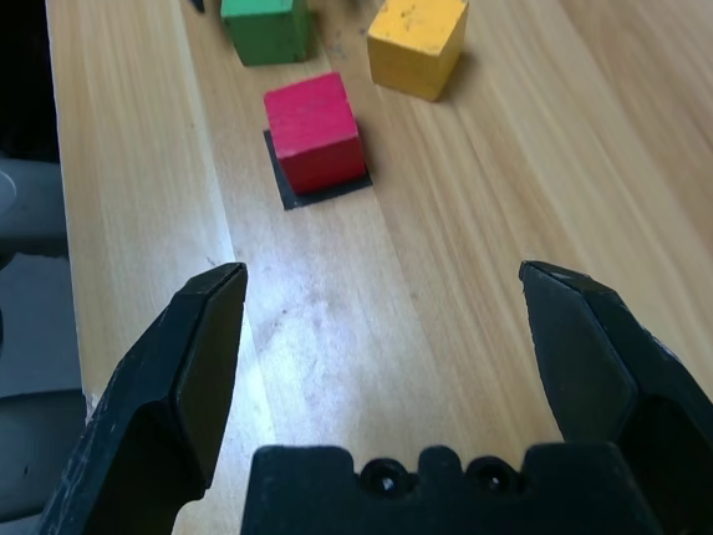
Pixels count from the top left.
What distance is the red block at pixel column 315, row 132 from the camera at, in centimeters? ~22.8 centimeters.
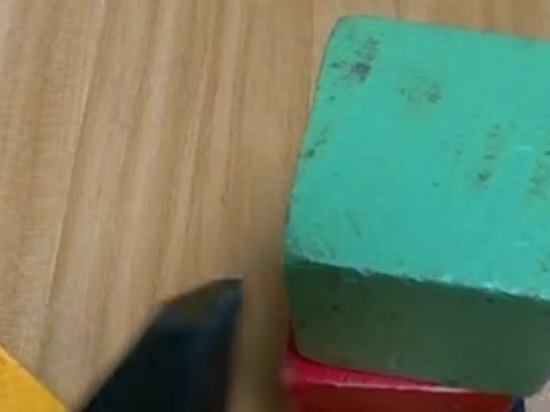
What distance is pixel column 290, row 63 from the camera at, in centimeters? ~21.7 centimeters.
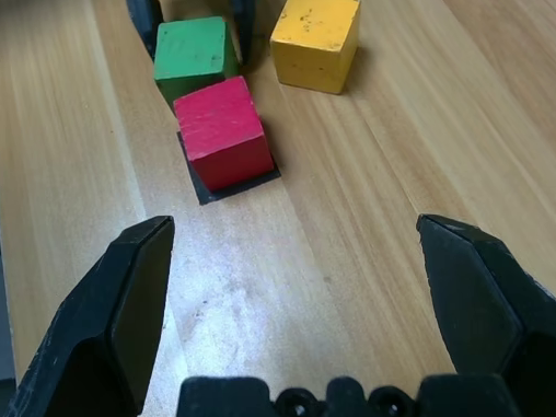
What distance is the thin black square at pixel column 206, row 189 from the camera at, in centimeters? ~24.8 centimeters.
